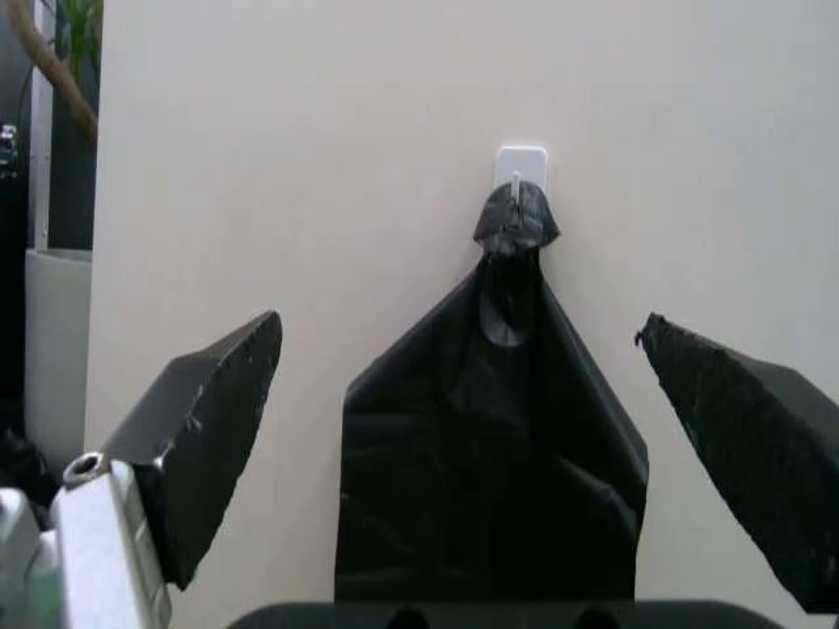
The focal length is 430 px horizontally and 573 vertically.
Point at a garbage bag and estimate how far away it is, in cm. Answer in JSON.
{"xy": [493, 452], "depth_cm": 40.6}
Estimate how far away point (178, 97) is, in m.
0.555
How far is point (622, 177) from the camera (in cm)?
38.2
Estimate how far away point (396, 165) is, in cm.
45.7
